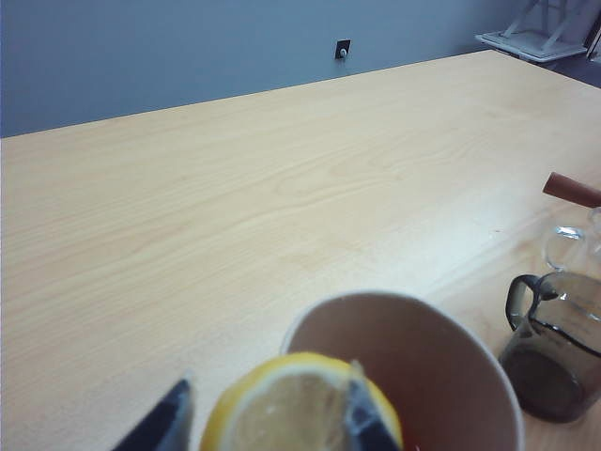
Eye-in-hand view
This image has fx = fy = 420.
**If the cup were reflected across the gripper in the camera view, which side of the gripper would it end up on, left or right?**
left

**If the camera were rotated 180 degrees about its viewing axis, would the cup appear to the right of the gripper?**
no

